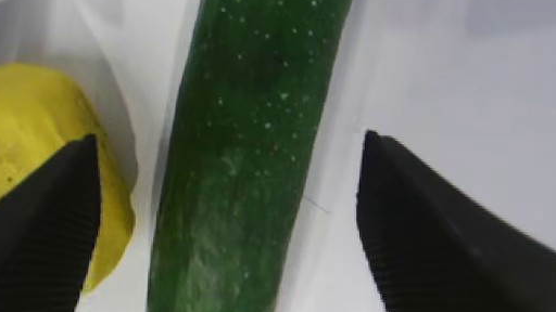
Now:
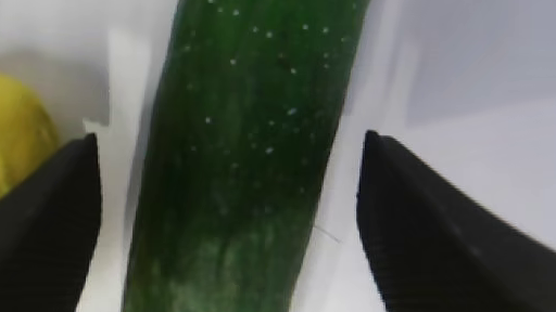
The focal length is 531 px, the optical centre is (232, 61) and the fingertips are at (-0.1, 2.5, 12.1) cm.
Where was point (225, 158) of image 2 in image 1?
[233, 129]
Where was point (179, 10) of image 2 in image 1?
[199, 17]
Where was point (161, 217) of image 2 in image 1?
[184, 176]
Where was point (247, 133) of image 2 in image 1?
[250, 111]
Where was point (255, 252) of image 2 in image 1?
[257, 206]
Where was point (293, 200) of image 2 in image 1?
[286, 166]
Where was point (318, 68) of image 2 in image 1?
[305, 62]
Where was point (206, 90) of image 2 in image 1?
[219, 78]
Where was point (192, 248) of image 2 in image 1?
[208, 201]
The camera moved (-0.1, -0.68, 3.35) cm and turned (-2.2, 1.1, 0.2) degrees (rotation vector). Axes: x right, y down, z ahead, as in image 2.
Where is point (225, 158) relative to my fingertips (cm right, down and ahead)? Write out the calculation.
Match in image 1: (233, 129)
Lens distortion: small
Corrected for the turn = (233, 129) rotated by (2.2, -1.1, -0.2) degrees = (223, 108)
Parallax in y = 108 - 158 = -50 px
Pixels from centre = 108 - 61 = 47 px
Depth = (focal length * move down - pixels from centre * move ahead) / parallax = (531 * (-0.68) - 47 * 3.35) / (-50) = (-361.08 - 157.45) / (-50) = -518.53 / (-50) = 10.4 cm
Right of the camera = (x - centre x) * depth / focal length = (225 - 232) * 10.4 / 531 = -0.1 cm
Down from the camera = (y - centre y) * depth / focal length = (158 - 61) * 10.4 / 531 = 1.9 cm
Offset = (right, down, depth) - fingertips = (-0.1, 1.9, 10.4) - (-0.1, 2.5, 12.1) = (0.0, -0.6, -1.7) cm
Between the fingers? maybe
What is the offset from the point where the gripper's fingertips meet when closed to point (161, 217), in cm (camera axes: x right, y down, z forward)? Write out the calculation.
Match in image 1: (184, 176)
Lens distortion: small
Corrected for the turn = (184, 176) rotated by (2.2, -1.1, -0.2) degrees = (174, 155)
Parallax in y = 155 - 217 = -62 px
Pixels from centre = 155 - 61 = 94 px
Depth = (focal length * move down - pixels from centre * move ahead) / parallax = (531 * (-0.68) - 94 * 3.35) / (-62) = (-361.08 - 314.9) / (-62) = -675.98 / (-62) = 10.9 cm
Right of the camera = (x - centre x) * depth / focal length = (161 - 232) * 10.9 / 531 = -1.5 cm
Down from the camera = (y - centre y) * depth / focal length = (217 - 61) * 10.9 / 531 = 3.2 cm
Offset = (right, down, depth) - fingertips = (-1.5, 3.2, 10.9) - (-0.1, 2.5, 12.1) = (-1.4, 0.7, -1.2) cm
Between the fingers? yes
